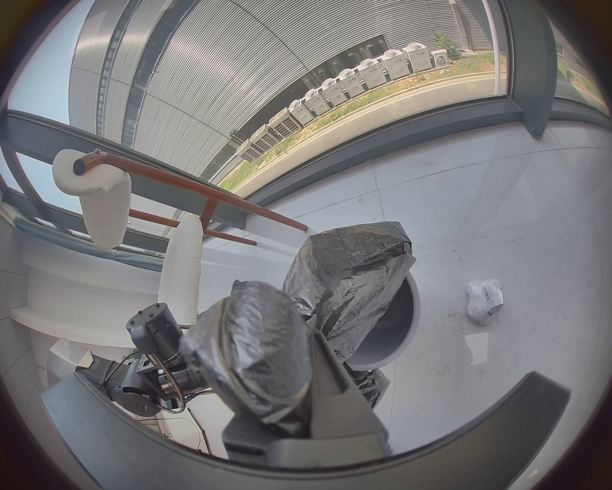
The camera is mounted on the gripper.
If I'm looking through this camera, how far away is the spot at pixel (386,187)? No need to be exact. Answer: 0.51m.
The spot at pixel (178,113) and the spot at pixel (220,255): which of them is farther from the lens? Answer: The spot at pixel (220,255).
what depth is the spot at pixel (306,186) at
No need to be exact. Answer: 0.74m.
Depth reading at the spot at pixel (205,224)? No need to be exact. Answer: 0.41m.
